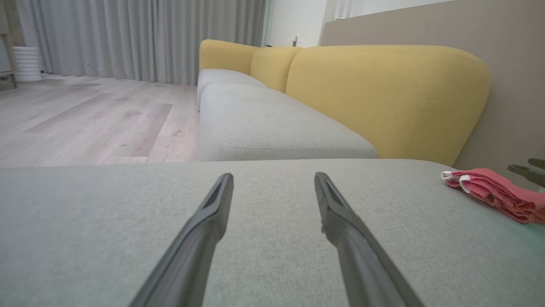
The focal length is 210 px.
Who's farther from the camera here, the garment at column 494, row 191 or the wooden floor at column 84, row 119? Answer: The wooden floor.
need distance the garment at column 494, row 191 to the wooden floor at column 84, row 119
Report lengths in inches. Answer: 78.7 inches.
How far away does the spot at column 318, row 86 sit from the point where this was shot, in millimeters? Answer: 1149 millimeters.
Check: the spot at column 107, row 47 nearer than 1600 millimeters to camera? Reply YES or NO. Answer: NO.
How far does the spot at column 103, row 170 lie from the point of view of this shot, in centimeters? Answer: 28.1 centimeters.
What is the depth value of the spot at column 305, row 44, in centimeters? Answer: 191.9 centimeters.
